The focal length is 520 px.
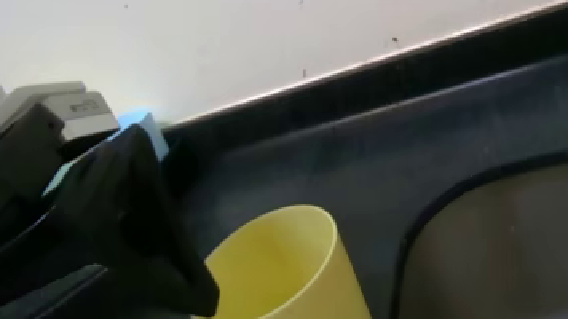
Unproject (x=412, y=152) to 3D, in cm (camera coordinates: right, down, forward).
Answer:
(10.5, -0.6, 41.4)

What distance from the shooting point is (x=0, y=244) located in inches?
6.79

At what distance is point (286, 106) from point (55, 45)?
0.863 feet

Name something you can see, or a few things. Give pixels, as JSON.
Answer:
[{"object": "yellow cup", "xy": [287, 294]}]

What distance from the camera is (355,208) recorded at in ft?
1.283

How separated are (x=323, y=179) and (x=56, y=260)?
11.61 inches

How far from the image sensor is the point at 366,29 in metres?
0.481

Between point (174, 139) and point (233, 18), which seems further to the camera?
point (174, 139)

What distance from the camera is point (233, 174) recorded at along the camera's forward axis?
0.540m

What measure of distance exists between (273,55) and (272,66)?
1.2cm

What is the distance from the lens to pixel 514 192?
345 millimetres

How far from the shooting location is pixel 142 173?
210 millimetres

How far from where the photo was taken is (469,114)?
41.6cm

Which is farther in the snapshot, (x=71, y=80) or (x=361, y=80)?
(x=71, y=80)

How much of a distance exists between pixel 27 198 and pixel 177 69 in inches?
15.73

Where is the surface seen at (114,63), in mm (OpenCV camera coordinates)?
(-177, -104, 588)

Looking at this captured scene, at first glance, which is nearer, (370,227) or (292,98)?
(370,227)

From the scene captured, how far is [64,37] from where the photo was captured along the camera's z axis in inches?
23.20
